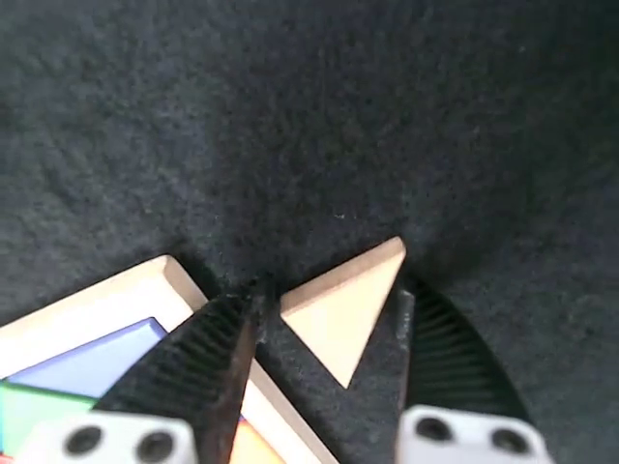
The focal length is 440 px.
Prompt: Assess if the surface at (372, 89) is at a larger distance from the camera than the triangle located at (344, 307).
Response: no

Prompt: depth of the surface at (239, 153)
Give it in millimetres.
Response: approx. 96 mm

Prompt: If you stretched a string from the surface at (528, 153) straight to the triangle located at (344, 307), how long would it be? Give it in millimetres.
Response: approx. 55 mm

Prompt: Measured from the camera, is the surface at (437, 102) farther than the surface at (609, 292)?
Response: no

